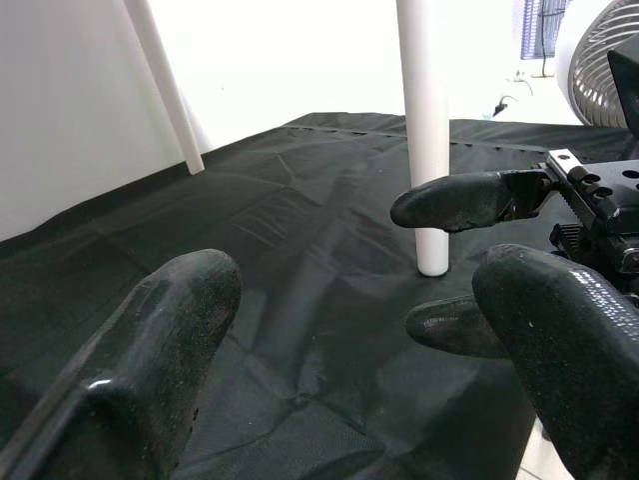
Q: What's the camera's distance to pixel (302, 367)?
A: 23.6 cm
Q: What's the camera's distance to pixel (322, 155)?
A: 58.0 cm
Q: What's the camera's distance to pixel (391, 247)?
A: 33.5 cm
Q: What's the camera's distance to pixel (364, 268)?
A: 31.3 cm
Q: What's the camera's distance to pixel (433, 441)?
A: 20.0 cm
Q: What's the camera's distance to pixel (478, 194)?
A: 19.2 cm
